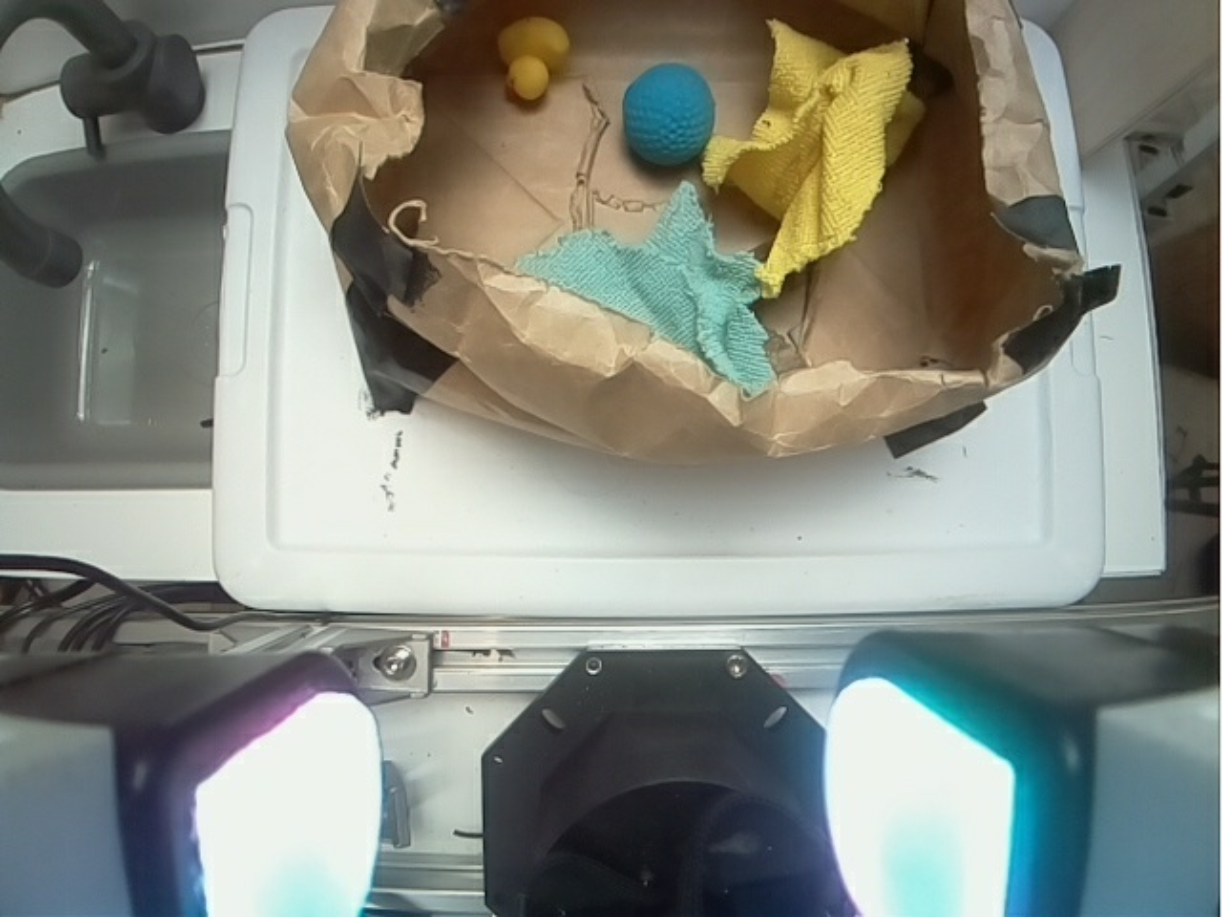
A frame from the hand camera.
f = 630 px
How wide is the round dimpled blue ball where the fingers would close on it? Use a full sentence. The breadth of the round dimpled blue ball is about 3.6 centimetres.
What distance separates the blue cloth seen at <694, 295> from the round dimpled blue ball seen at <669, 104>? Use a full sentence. From the blue cloth seen at <694, 295> to the round dimpled blue ball seen at <669, 104> it is 7.9 centimetres.
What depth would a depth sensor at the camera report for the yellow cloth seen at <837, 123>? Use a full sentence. The photo places the yellow cloth seen at <837, 123> at a depth of 22.0 centimetres.
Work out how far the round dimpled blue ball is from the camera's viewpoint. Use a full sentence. The round dimpled blue ball lies at roughly 24.9 centimetres from the camera.
